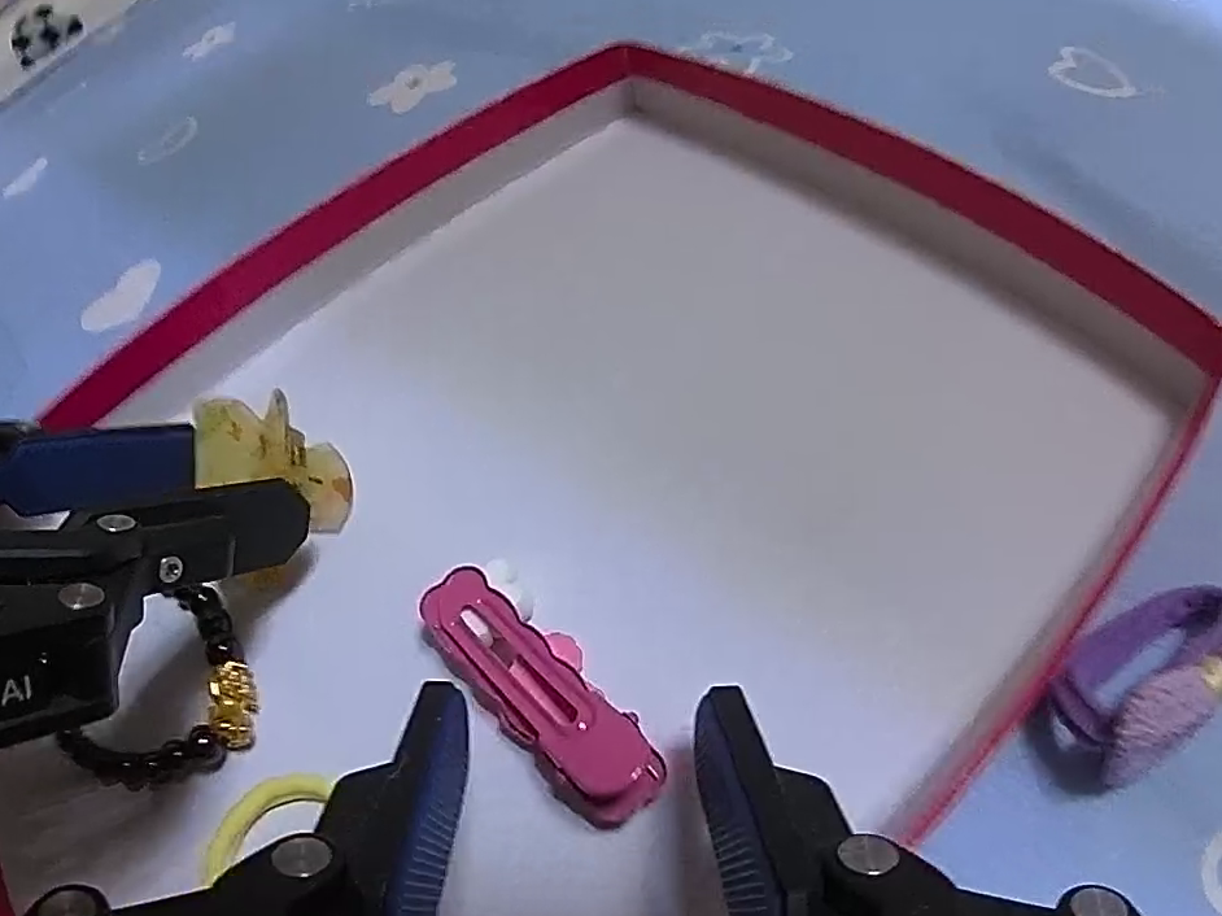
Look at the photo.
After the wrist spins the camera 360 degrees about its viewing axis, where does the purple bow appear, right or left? Right
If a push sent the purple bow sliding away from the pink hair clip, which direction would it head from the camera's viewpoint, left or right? Right
